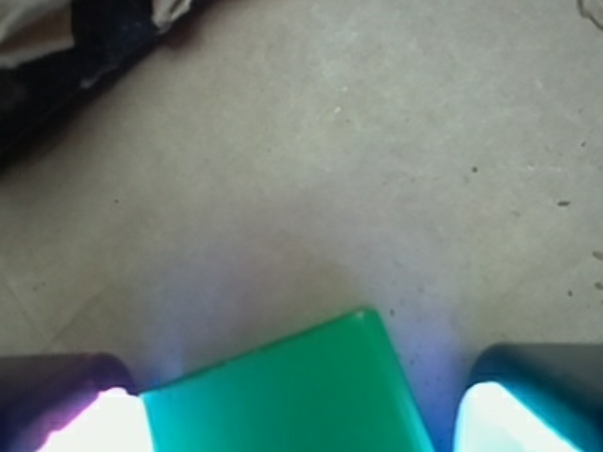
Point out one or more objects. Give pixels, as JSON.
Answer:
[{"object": "green block", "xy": [306, 448]}]

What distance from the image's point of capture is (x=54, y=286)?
0.244 ft

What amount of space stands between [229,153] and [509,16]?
0.045 metres

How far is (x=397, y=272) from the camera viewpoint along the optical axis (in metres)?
0.069

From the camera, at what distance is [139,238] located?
2.90 inches

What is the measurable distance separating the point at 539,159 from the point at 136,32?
5.9cm

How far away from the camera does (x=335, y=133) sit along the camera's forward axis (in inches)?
2.81

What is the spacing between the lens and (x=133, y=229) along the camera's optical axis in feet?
0.242

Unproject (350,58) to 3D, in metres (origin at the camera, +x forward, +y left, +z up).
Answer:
(0.072, -0.007, 0.024)

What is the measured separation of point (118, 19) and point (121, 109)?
1.4cm

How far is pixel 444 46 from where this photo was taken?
0.070 meters

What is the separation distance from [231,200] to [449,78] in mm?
35

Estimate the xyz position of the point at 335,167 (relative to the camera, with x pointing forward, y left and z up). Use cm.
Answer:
(7.1, -0.5, 0.8)

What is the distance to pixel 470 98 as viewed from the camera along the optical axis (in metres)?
0.069

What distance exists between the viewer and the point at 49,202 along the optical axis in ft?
0.248
